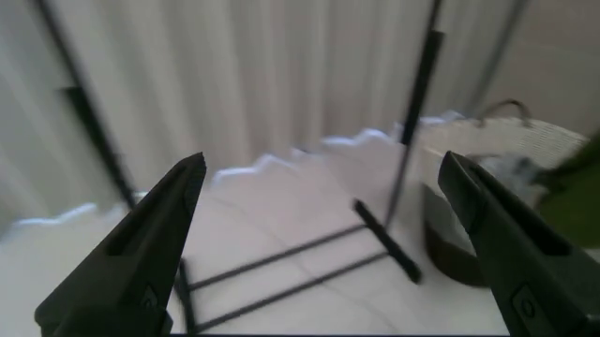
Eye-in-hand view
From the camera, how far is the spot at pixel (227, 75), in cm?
118.4 centimetres.
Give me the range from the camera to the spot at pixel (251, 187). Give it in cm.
139.2 centimetres.
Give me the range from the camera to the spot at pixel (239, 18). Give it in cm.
108.6 centimetres.
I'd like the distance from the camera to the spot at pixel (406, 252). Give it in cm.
111.6 centimetres.
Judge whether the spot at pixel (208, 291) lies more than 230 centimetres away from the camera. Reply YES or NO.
NO.
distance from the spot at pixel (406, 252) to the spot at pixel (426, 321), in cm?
25.1 centimetres.
